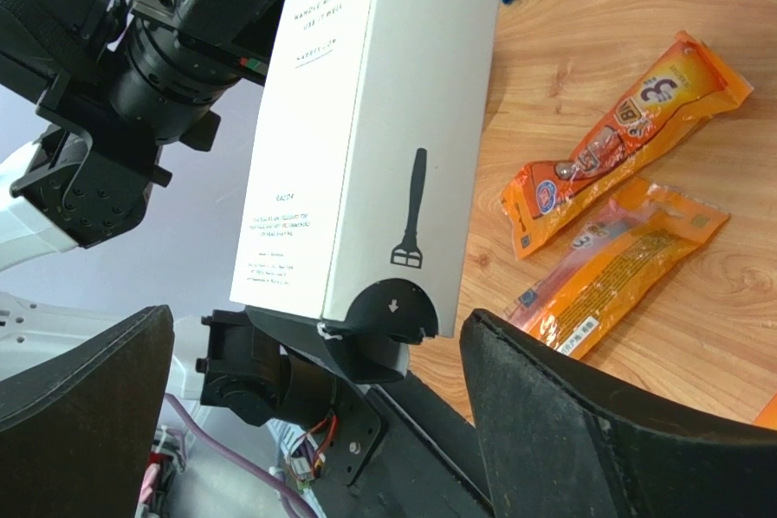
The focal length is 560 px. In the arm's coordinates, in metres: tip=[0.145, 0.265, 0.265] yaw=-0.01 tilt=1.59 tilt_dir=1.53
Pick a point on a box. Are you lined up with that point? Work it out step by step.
Box: at (378, 119)
Spot straight below the gripper: (312, 323)
Gap right in the picture ≈ 0.048 m
Gap up in the picture ≈ 0.025 m
Picture right, in the arm's axes = (cos(yaw), sin(yaw)) = (cos(-0.01), sin(-0.01)) = (1.000, -0.010)
Picture up, in the arm's axes = (-sin(yaw), cos(yaw)) = (0.010, 1.000)
Move = gap right × picture right + gap up × picture up = 0.048 × (1.000, -0.010) + 0.025 × (0.010, 1.000) = (0.048, 0.025) m
New position = tip + move = (0.145, 0.265) + (0.048, 0.025) = (0.193, 0.290) m
Distance to move = √(0.048² + 0.025²) = 0.054 m
Lined up (within 0.02 m)? 0.054 ≥ 0.02, so no
